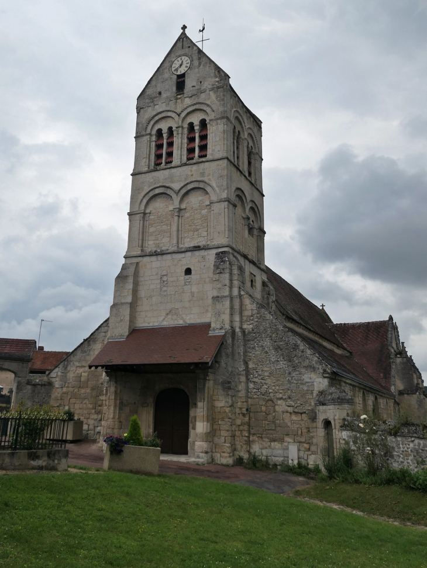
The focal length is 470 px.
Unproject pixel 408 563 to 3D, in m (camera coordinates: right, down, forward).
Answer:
(3.19, 4.58, 7.67)

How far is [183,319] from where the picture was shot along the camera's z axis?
1912cm

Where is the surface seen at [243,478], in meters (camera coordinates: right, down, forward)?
(0.90, 5.94, 14.27)

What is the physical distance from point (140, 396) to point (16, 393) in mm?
6537

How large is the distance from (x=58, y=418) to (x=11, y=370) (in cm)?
1110

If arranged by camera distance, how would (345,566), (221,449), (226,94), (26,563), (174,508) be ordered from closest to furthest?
(26,563) → (345,566) → (174,508) → (221,449) → (226,94)

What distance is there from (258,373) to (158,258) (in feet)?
21.9

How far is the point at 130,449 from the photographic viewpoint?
11.9 metres

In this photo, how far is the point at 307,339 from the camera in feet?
71.5

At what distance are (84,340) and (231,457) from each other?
8448 mm

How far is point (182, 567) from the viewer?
646 centimetres

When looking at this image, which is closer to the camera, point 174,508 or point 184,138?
point 174,508

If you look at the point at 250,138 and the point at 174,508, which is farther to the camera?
the point at 250,138

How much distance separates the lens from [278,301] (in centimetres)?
2336

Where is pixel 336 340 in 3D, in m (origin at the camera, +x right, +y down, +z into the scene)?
(7.84, 3.63, 29.84)

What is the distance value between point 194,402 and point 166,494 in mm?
7747

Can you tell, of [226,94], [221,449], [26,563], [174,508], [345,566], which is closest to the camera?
[26,563]

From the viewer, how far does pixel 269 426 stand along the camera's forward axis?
17.0 m

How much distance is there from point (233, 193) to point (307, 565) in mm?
16083

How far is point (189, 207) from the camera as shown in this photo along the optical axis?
2086cm

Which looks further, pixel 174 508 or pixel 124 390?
pixel 124 390

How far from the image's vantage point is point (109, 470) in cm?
1161

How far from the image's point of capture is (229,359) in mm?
17797
